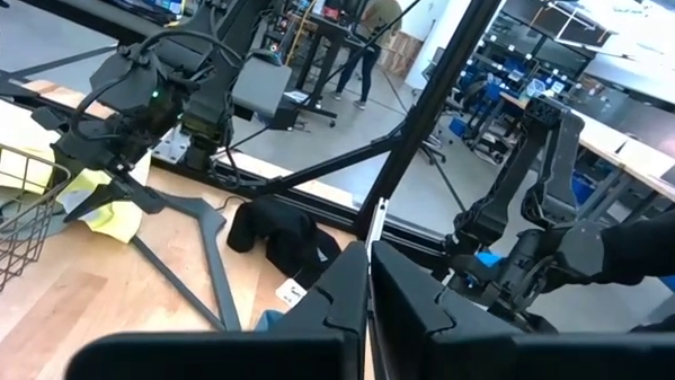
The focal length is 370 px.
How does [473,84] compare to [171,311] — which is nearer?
[171,311]

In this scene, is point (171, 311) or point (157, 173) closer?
point (171, 311)

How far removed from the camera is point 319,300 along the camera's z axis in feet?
0.227

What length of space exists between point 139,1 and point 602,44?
18.532ft

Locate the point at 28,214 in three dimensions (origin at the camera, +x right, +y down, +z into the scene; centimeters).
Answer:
(-39.8, 3.2, 45.8)

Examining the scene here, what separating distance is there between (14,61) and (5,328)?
3.123 metres

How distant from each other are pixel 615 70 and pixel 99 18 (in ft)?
18.929

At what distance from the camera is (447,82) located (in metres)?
0.641

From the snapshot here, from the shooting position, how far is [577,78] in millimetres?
4984

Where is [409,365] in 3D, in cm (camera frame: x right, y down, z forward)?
(1.4, 3.4, 7.1)

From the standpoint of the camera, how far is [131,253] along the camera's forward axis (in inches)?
19.87

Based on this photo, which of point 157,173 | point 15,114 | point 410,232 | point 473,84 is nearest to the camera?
point 15,114

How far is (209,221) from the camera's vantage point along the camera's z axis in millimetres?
621

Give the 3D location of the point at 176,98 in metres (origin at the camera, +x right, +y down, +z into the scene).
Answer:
(-0.200, -0.113, 0.446)

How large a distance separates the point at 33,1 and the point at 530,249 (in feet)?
4.011

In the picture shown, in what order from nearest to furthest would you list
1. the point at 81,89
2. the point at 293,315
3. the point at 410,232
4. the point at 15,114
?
the point at 293,315 → the point at 15,114 → the point at 410,232 → the point at 81,89

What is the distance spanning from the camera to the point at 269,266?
0.603 meters

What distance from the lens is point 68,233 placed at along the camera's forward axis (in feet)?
1.593

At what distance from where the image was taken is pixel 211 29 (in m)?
0.487

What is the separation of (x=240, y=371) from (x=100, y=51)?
401.4 cm

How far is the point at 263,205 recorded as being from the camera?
595mm

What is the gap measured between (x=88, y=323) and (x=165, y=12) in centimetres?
94.6

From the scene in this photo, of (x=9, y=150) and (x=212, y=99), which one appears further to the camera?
(x=212, y=99)
